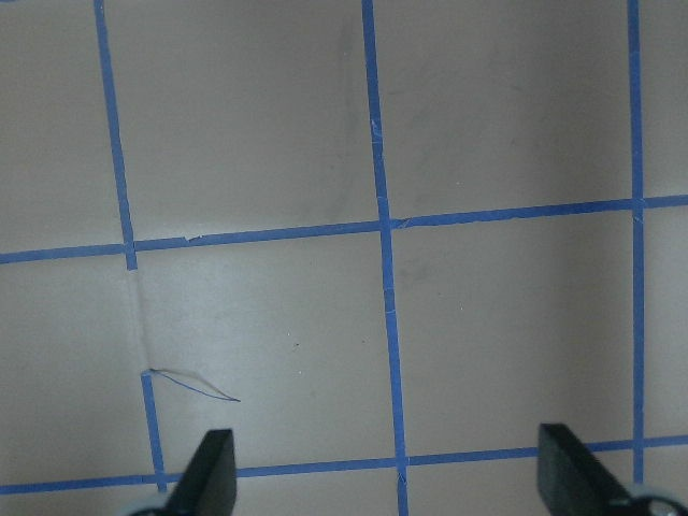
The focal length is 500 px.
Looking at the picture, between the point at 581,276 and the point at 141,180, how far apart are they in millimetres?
431

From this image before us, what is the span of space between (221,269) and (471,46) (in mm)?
312

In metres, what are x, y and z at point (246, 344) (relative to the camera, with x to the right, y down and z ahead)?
(-0.098, 0.086, 0.495)

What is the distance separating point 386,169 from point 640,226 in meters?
0.25

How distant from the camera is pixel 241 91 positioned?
1.520 feet

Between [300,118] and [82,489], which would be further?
[82,489]

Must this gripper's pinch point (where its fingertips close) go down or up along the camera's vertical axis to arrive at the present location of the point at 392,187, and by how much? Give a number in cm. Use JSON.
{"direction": "up", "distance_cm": 12.4}

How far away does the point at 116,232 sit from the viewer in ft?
1.58

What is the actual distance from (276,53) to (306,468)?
407 millimetres

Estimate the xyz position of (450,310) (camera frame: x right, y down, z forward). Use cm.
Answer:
(10.2, 5.1, 48.7)

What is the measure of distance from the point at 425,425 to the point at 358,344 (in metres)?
0.11

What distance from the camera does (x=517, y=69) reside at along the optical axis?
457mm

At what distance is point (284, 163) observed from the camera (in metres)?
0.47

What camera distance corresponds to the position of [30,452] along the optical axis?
51.3cm

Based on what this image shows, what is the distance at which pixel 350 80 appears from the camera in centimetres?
46.1

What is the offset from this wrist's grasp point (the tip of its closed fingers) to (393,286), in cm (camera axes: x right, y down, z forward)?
(3.4, -3.0, 32.5)

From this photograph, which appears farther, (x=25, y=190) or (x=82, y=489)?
(x=82, y=489)

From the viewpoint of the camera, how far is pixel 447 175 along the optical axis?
0.47 metres

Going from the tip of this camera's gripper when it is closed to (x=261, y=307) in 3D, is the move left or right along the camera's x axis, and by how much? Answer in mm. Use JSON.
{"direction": "left", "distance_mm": 95}

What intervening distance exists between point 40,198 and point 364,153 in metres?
0.31

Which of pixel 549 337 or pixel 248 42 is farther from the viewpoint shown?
pixel 549 337

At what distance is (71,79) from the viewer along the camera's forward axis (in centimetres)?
46.4

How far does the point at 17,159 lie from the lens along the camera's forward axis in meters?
0.47

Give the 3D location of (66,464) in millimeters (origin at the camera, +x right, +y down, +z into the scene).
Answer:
(-289, 214, 514)

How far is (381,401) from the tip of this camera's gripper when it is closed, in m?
0.35
